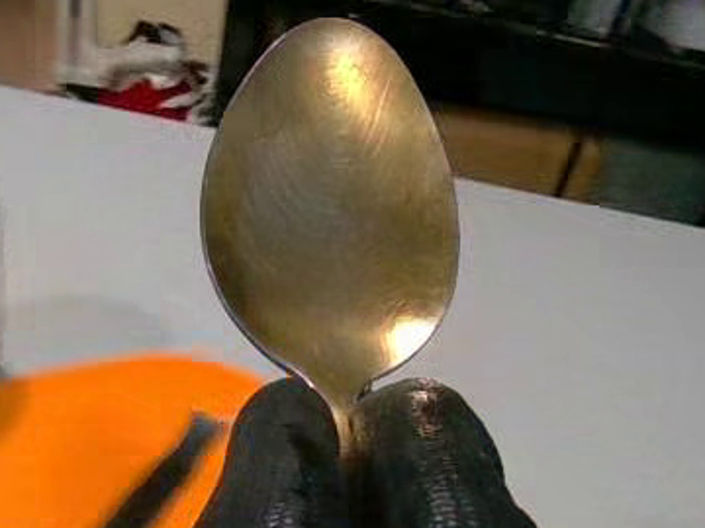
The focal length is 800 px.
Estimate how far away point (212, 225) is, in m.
0.119
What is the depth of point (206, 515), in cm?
7.3
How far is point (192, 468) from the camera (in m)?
0.313
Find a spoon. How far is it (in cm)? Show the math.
Position in the image: (331, 229)
Edges: (232, 99), (439, 320)
Span in the image = √((439 − 232)² + (320 − 99)²) = 303 px
Physical span ≈ 4.7 cm
Distance = focal length × physical span / span in the image = 800 × 4.7 / 303 = 12.4 cm
